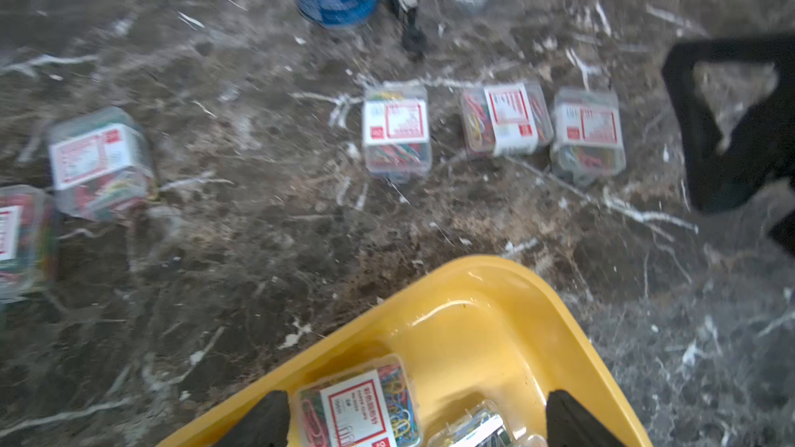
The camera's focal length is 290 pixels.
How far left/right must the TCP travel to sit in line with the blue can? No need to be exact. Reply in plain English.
3 inches left to line up with the blue can.

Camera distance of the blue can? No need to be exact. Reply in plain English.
10 inches from the camera.

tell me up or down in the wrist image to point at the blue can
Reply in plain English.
Up, in its own frame.

